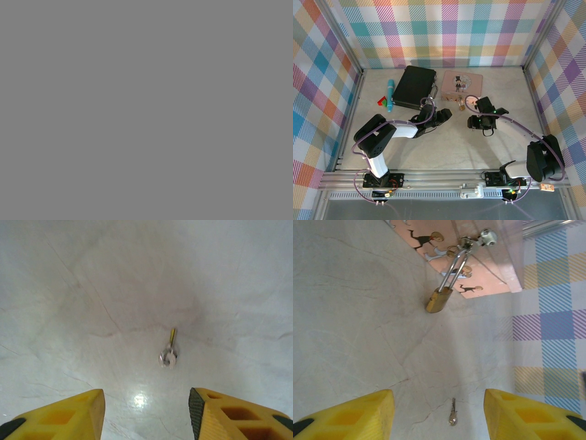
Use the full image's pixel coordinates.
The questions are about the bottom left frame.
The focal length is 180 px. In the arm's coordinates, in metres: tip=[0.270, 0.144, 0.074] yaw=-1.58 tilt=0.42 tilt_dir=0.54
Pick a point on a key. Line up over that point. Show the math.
Key: pixel (169, 353)
Spot straight below the gripper: (164, 363)
Gap right in the image ~ 0.004 m
Gap up in the image ~ 0.008 m
Image right, in the arm's axes = (cos(yaw), sin(yaw)) = (cos(-1.58), sin(-1.58)) = (-0.009, -1.000)
Image up, in the arm's axes = (-sin(yaw), cos(yaw)) = (1.000, -0.009)
Move = gap right * image right + gap up * image up = 0.004 * (-0.009, -1.000) + 0.008 * (1.000, -0.009) = (0.008, -0.004) m
Target = tip + move = (0.270, 0.144) + (0.008, -0.004) = (0.278, 0.140) m
Distance to move = sqrt(0.008**2 + (-0.004)**2) = 0.009 m
Lined up before the move (within 0.02 m)? 0.009 < 0.02, so yes
